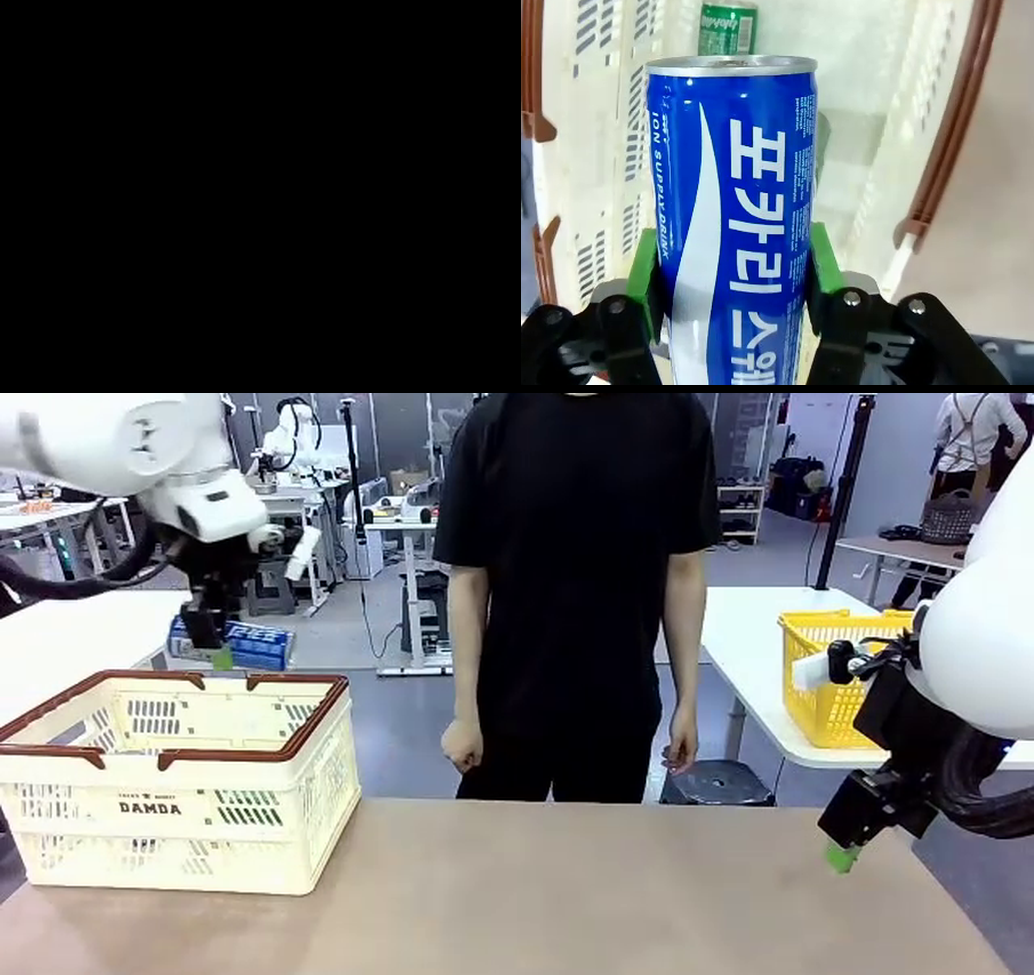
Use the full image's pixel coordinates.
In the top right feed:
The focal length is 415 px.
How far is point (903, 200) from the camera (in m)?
0.22
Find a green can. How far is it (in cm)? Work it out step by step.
Position in the image: (727, 29)
Opposite edges: (700, 27), (756, 31)
Apparent size = sqrt((756 - 700)^2 + (31 - 27)^2) = 56 px
Real size: about 4.9 cm
Distance from the camera = focal length * real size / apparent size = 415 * 4.9 / 56 = 36.3 cm
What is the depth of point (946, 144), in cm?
17.8
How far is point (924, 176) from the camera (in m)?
0.19
